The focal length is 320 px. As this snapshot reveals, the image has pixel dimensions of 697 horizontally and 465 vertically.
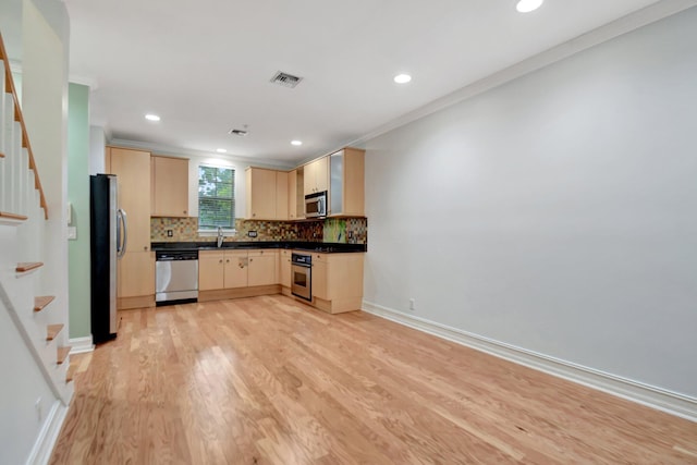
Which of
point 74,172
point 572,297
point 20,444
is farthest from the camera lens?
point 74,172

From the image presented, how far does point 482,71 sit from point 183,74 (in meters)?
2.88

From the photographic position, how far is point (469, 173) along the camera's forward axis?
3354mm

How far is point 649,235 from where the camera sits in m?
2.18

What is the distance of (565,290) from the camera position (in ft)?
8.47

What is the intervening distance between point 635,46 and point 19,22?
183 inches

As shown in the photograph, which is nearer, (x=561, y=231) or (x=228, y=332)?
(x=561, y=231)

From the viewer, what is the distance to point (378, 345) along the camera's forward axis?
3.29 m

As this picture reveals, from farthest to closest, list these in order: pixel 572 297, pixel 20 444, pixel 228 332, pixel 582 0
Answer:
pixel 228 332, pixel 572 297, pixel 582 0, pixel 20 444

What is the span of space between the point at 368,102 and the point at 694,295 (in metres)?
3.25

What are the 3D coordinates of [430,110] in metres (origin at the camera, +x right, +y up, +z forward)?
(0.98, 1.45, 3.78)

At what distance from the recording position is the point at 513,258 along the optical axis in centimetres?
294

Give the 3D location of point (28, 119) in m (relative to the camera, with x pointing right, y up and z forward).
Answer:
(-2.21, 0.78, 2.20)

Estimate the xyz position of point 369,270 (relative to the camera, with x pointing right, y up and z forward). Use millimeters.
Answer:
(318, -570, 4770)

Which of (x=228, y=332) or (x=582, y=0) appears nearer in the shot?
(x=582, y=0)

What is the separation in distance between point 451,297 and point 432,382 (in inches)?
48.5

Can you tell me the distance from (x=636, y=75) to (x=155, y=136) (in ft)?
19.1

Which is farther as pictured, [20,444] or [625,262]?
[625,262]

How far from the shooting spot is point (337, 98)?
3650 millimetres

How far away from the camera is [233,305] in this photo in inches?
200

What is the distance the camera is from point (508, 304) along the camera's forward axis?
2984 millimetres

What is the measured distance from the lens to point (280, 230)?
6859mm

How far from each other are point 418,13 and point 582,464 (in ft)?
9.44
